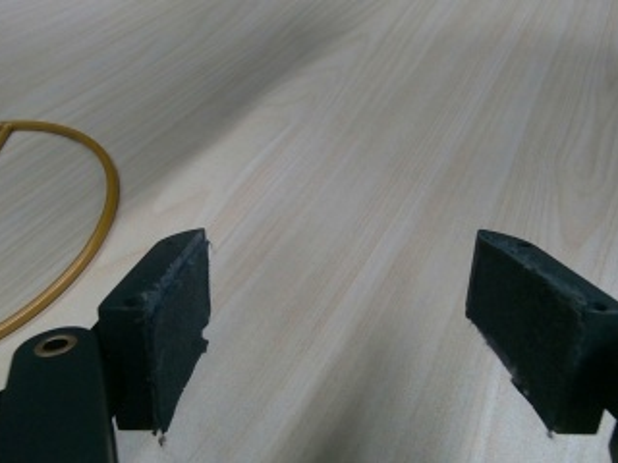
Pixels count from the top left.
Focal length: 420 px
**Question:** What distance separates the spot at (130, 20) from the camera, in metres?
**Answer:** Estimated at 0.345 m.

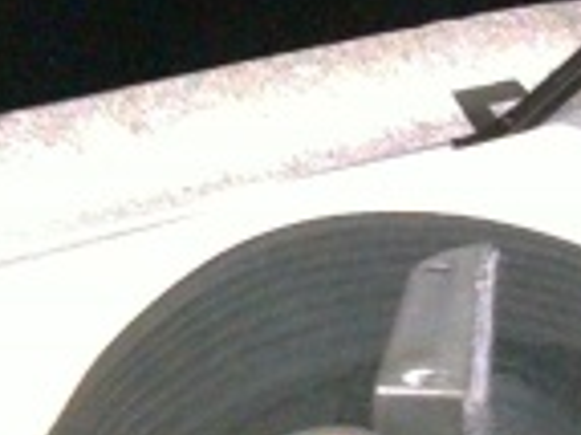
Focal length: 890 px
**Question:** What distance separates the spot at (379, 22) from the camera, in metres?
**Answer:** Estimated at 1.340 m.

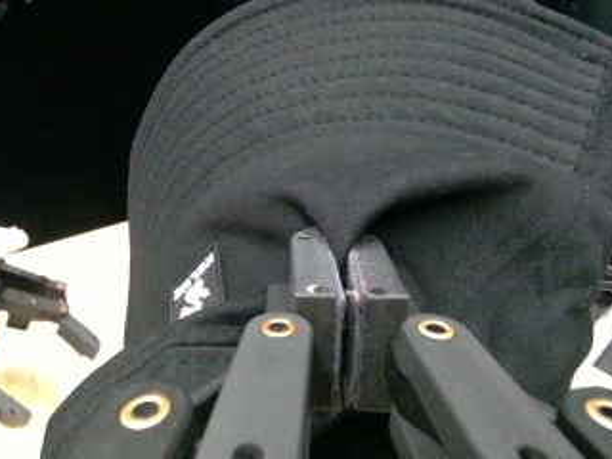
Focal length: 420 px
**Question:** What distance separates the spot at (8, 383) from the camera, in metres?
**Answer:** Estimated at 0.392 m.

